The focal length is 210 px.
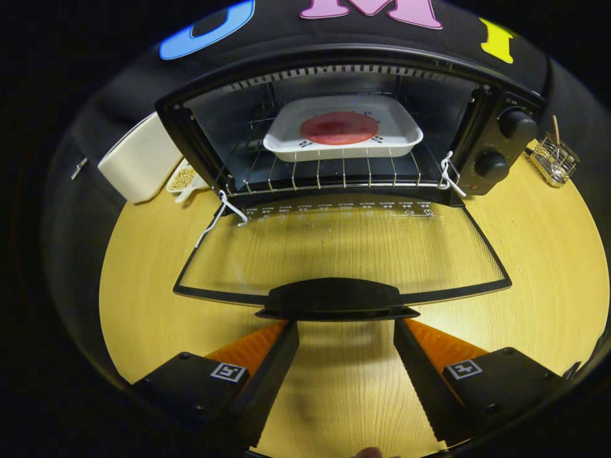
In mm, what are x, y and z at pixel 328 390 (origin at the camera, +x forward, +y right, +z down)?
(142, 11, 177)

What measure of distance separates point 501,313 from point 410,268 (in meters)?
0.131

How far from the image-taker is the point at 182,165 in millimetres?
350

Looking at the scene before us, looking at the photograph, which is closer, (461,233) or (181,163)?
(461,233)

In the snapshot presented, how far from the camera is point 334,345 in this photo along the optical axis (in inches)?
6.46

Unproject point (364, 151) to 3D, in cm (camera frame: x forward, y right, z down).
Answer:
(17.5, 5.1, -8.4)

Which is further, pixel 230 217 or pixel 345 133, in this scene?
pixel 230 217

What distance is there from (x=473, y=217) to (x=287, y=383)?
306mm

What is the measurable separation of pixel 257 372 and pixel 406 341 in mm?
90

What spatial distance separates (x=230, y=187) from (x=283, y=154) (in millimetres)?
71

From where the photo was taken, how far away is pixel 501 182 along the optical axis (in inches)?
8.27

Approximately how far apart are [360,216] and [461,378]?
201 millimetres

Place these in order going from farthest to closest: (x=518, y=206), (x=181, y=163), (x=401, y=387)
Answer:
(x=181, y=163) > (x=518, y=206) > (x=401, y=387)

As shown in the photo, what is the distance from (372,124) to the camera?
7.50 inches

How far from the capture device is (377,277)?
188 millimetres

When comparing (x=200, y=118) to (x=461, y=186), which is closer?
(x=200, y=118)

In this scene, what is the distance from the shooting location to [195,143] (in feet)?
0.513

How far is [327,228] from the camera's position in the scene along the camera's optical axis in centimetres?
22.6

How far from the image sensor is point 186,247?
253 mm

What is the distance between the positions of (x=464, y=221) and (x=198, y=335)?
1.159 ft

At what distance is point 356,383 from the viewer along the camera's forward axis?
140 millimetres

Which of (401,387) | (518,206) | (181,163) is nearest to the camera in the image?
(401,387)

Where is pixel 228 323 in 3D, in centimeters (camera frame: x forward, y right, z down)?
(19.3, -8.8, 11.3)
